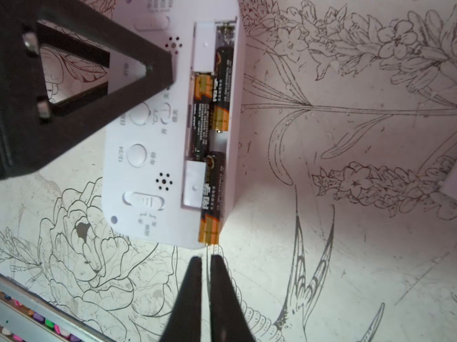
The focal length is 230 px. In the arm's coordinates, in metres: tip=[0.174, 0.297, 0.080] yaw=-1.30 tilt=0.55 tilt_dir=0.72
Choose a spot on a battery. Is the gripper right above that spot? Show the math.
Battery: at (216, 159)
Going straight down, the gripper lands at: (218, 246)
Error right in the image ≈ -0.002 m
Error up in the image ≈ 0.042 m
Image right, in the arm's axes = (cos(yaw), sin(yaw)) = (cos(-1.30), sin(-1.30)) = (0.267, -0.964)
Image up, in the arm's axes = (-sin(yaw), cos(yaw)) = (0.964, 0.267)
Move = error right × image right + error up × image up = -0.002 × (0.267, -0.964) + 0.042 × (0.964, 0.267) = (0.040, 0.013) m
Goal = tip + move = (0.174, 0.297) + (0.040, 0.013) = (0.214, 0.310) m
Distance to move = √(0.040² + 0.013²) = 0.042 m
Lined up (within 0.02 m)? 0.042 ≥ 0.02, so no
